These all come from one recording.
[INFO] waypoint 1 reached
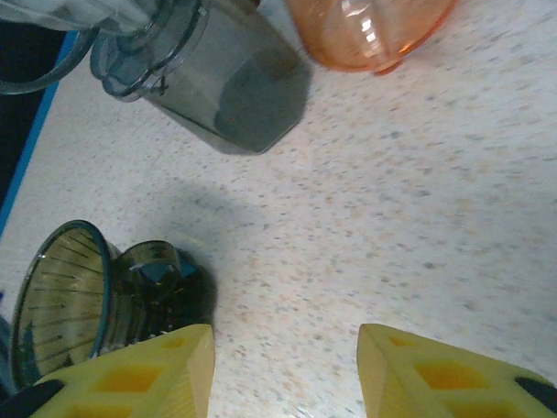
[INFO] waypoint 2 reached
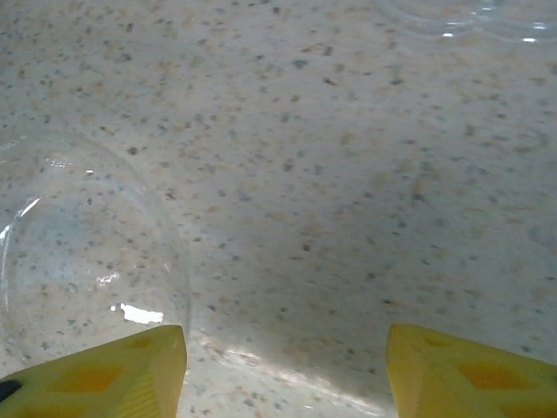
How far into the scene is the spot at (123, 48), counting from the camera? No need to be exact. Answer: 6 inches
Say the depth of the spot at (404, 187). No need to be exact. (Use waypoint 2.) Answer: 4 inches
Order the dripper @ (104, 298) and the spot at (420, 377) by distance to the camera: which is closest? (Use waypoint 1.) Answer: the spot at (420, 377)
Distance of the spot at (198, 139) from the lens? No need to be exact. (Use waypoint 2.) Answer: 5 inches
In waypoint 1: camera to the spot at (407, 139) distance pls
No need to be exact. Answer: 8 inches
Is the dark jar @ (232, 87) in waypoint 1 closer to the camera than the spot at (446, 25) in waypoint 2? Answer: nope
